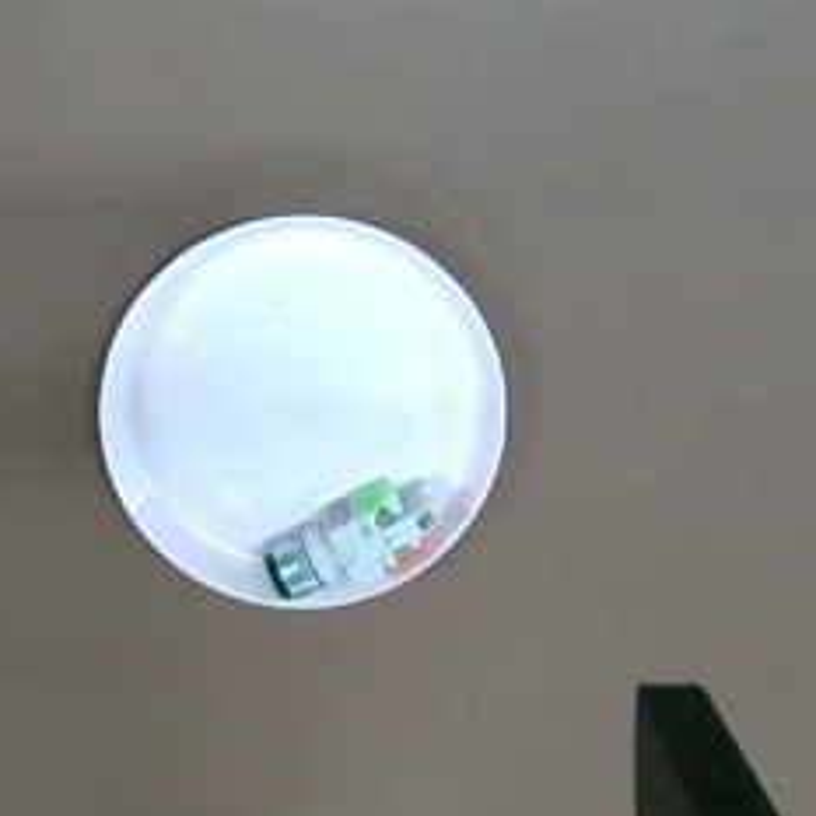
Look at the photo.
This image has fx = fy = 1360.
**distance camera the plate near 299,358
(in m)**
0.628 m

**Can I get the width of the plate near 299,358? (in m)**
0.183 m

